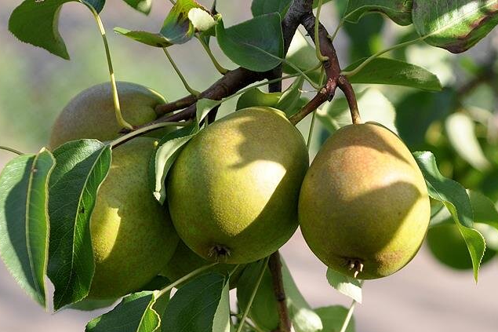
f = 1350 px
(1) wondering how long the ripe pear at (129, 225) is
[A] 77 millimeters [B] 53 millimeters [C] 162 millimeters [D] 112 millimeters
Solution: [A]
(2) Roughly how long would you say the cluster of pear at (245, 195) is?
[A] 400 millimeters [B] 123 millimeters [C] 182 millimeters [D] 270 millimeters
Solution: [C]
(3) Give me the longest visible dimension of the green leaf at (74, 217).
[A] 40 millimeters [B] 78 millimeters
Solution: [B]
(4) Estimate depth: the green leaf at (74, 217).
[A] 299 millimeters [B] 67 millimeters [C] 142 millimeters [D] 630 millimeters
Solution: [D]
